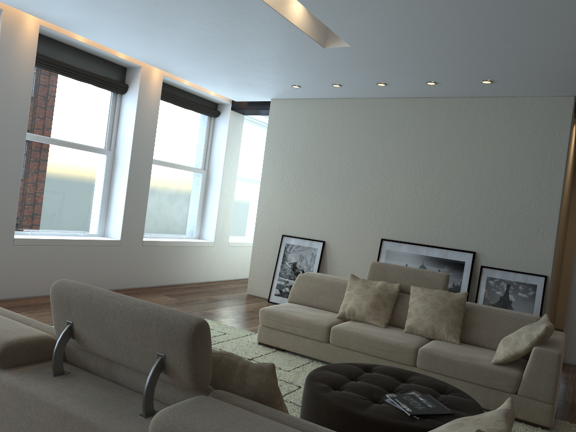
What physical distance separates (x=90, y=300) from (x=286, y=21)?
10.8ft

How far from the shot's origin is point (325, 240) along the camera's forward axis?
22.8ft

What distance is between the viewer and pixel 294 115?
734 cm

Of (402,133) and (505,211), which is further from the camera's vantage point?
(402,133)

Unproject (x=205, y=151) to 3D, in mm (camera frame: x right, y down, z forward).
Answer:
(-1401, -1088, 8424)

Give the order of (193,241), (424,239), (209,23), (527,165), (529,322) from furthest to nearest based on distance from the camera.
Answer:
(193,241) > (424,239) > (527,165) > (209,23) > (529,322)

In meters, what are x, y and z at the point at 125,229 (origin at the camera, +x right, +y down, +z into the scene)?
(-2.19, 0.18, 6.70)

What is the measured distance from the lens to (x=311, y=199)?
7.12 meters

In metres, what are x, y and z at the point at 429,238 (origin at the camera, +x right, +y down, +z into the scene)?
(1.77, 0.28, 6.23)

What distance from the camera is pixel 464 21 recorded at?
3.93 meters

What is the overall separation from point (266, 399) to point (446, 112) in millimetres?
5288

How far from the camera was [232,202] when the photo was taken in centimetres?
862

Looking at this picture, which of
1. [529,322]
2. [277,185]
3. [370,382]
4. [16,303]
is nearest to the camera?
[370,382]

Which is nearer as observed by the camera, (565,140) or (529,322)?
(529,322)

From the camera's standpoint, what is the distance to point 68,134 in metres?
6.23

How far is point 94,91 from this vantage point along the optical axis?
255 inches

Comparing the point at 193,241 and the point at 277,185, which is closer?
the point at 277,185

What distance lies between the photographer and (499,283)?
5744 millimetres

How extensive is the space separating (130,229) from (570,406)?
5393 millimetres

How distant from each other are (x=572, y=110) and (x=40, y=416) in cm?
580

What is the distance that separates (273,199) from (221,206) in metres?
1.32

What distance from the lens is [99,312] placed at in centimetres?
186

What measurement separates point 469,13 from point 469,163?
8.42 feet
